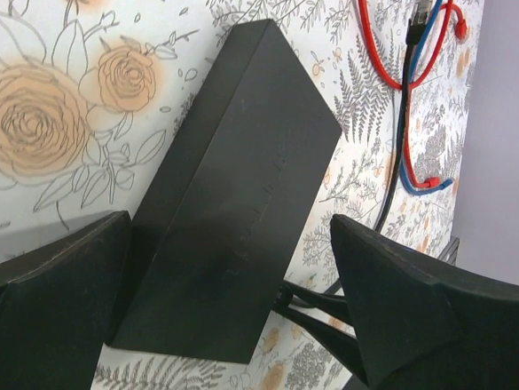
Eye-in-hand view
TCP lateral offset to the black switch box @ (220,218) (meters; use signs: + is right) = -0.004
tool tip to the black switch box along axis (meters) = 0.006
